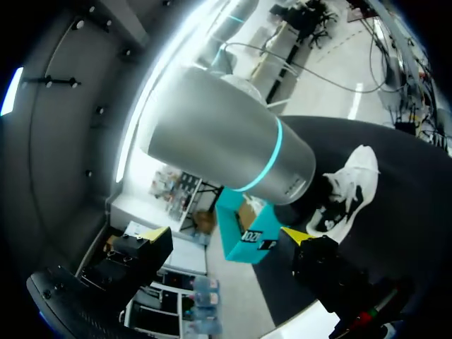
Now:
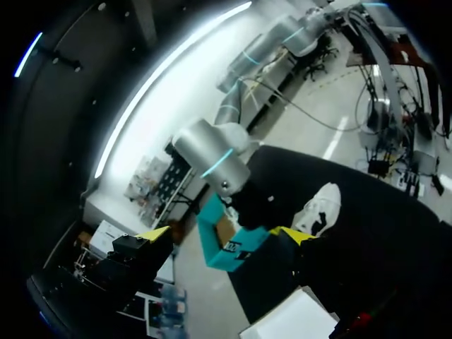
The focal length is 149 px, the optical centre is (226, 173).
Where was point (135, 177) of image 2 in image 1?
[157, 174]
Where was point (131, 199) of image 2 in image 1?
[157, 196]
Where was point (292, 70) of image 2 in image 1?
[296, 41]
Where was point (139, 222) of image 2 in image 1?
[167, 217]
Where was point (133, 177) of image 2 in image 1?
[156, 174]
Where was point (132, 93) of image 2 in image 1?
[137, 93]
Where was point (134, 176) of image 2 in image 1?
[156, 172]
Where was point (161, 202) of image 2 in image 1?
[186, 194]
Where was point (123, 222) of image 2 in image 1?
[151, 219]
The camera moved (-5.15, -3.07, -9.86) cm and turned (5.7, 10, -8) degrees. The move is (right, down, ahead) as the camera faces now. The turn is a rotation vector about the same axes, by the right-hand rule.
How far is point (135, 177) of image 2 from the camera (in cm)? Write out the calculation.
In image 1: (157, 174)
Lens distortion: too large to triangulate
Depth by eye ≈ 302.0 cm
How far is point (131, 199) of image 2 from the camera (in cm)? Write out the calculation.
In image 1: (157, 196)
Lens distortion: too large to triangulate
Depth by eye ≈ 313.9 cm
